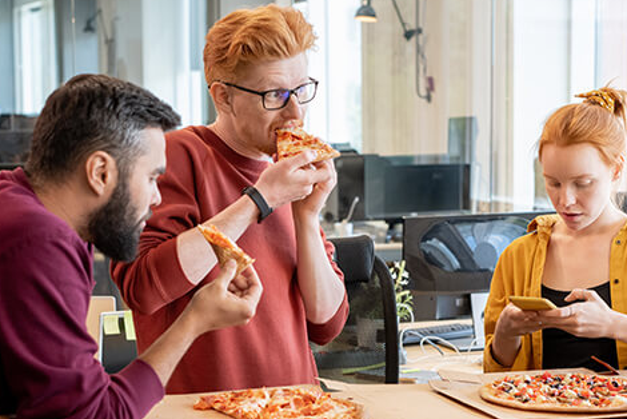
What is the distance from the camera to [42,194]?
1.68m

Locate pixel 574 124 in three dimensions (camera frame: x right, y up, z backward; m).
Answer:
(0.52, 0.17, -2.33)

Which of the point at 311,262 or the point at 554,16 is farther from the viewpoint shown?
the point at 554,16

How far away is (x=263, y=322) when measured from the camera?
2164 millimetres

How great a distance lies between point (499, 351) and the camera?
237 cm

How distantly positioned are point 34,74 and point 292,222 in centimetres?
421

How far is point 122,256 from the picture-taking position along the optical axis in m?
1.71

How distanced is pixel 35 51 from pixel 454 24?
2.24 m

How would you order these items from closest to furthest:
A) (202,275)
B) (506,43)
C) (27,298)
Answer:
(27,298)
(202,275)
(506,43)

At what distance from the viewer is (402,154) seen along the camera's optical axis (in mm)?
6737

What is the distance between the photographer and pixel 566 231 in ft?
8.10

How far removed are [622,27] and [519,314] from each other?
4264 mm

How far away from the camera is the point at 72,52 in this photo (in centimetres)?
611

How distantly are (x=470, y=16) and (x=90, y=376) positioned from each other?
5100 millimetres

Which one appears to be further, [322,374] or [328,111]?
[328,111]

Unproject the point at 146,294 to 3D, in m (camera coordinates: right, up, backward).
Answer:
(-0.29, -0.15, -2.05)

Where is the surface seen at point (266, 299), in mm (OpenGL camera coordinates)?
(-88, -167, -2158)

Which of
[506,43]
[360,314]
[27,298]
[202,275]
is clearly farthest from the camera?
[506,43]

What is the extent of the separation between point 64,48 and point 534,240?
415cm

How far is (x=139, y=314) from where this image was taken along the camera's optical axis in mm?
2178

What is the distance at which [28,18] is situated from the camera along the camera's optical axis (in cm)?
610

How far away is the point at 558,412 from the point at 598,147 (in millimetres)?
639

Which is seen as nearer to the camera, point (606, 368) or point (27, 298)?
point (27, 298)
